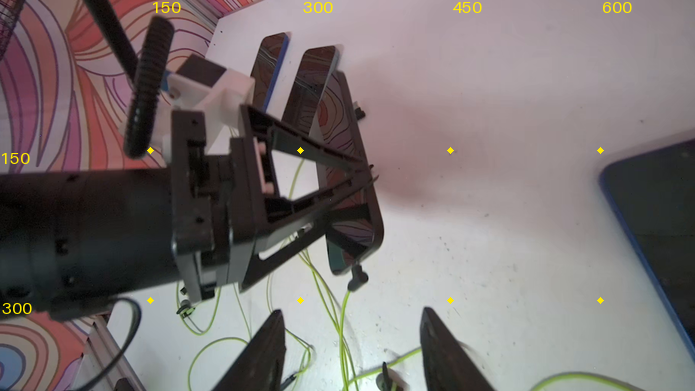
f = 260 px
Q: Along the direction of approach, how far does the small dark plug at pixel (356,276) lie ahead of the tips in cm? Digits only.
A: 6.2
